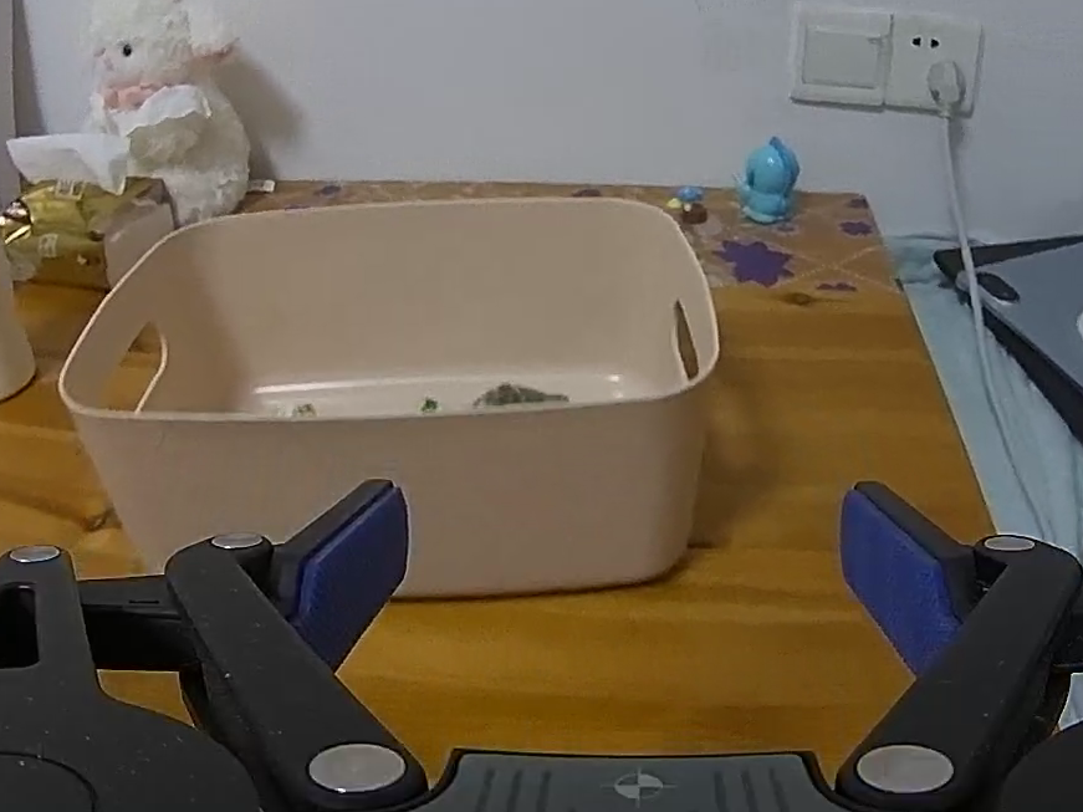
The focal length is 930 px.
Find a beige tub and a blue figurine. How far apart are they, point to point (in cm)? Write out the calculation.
Beige tub: pixel (348, 316), depth ≈ 53.2 cm
Blue figurine: pixel (770, 177), depth ≈ 76.6 cm
Offset across the image ≈ 30.1 cm
Depth offset = 76.6 - 53.2 = 23.4 cm
Distance = √(offset across the image² + depth offset²) = √(30.1² + 23.4²) = 38.1 cm
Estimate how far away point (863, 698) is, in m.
0.357
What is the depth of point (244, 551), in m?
0.092
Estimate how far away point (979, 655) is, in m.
0.072
